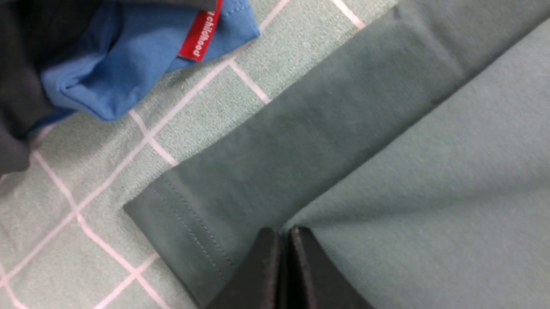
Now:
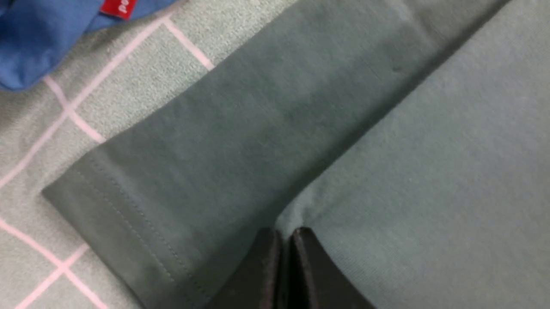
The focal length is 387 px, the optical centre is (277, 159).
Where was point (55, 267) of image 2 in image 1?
[128, 273]
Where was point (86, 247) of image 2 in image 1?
[156, 256]
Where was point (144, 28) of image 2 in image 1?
[213, 68]
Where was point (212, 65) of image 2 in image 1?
[268, 99]
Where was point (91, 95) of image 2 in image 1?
[166, 125]
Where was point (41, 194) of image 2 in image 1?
[122, 208]
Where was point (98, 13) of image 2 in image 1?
[176, 57]
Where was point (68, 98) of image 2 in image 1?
[147, 127]
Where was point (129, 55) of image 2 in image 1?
[200, 91]
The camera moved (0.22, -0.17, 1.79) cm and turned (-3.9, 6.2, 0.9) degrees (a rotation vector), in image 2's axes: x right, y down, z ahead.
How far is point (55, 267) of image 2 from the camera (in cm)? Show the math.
In image 1: (128, 273)
Lens distortion: small
With the camera's turn undone = (128, 273) rotated by (3.9, -6.2, -0.9) degrees = (83, 252)
Disparity in x = 83 - 55 = 28 px
Pixels from centre = 83 - 277 = -194 px
Depth = (focal length · move right - pixels from centre · move ahead) / disparity = (387 · 0.22 - (-194) · 1.79) / 28 = (85.14 - (-347.26)) / 28 = 432.4 / 28 = 15.4 cm
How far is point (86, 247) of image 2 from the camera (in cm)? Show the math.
In image 1: (156, 256)
Lens distortion: small
With the camera's turn undone = (156, 256) rotated by (3.9, -6.2, -0.9) degrees = (112, 234)
Disparity in x = 112 - 86 = 26 px
Pixels from centre = 112 - 277 = -165 px
Depth = (focal length · move right - pixels from centre · move ahead) / disparity = (387 · 0.22 - (-165) · 1.79) / 26 = (85.14 - (-295.35)) / 26 = 380.49 / 26 = 14.6 cm
